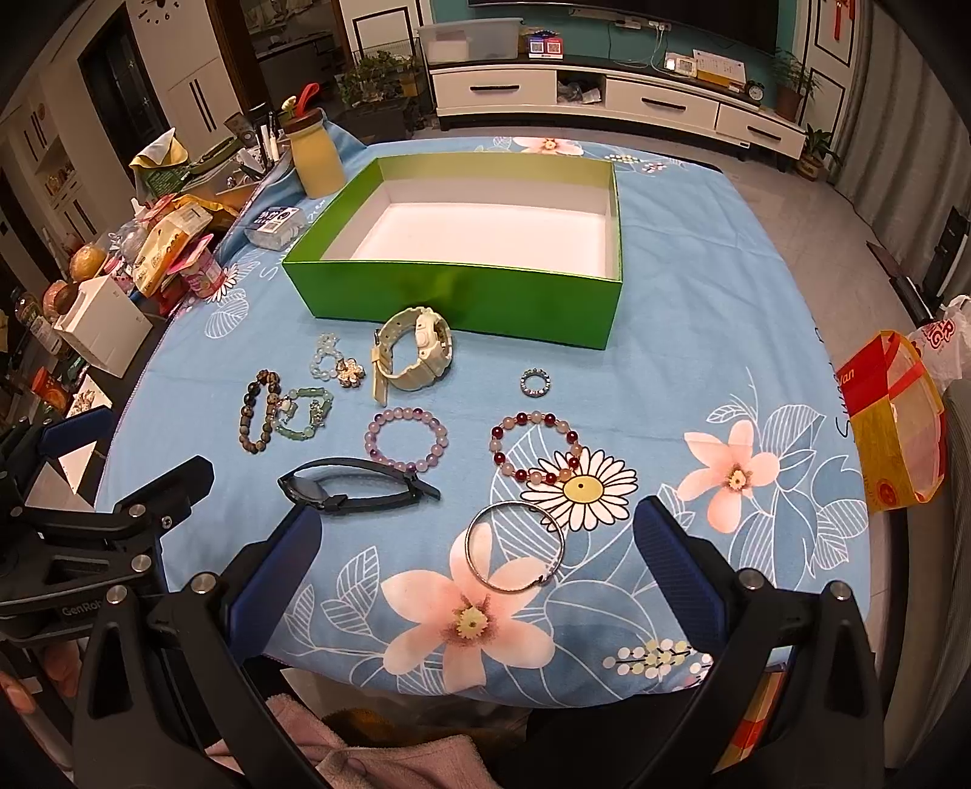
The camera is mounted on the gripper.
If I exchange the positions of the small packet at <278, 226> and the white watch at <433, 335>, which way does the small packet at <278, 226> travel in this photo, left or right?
Right
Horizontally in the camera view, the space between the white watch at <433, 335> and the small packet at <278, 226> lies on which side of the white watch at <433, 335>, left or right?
Left
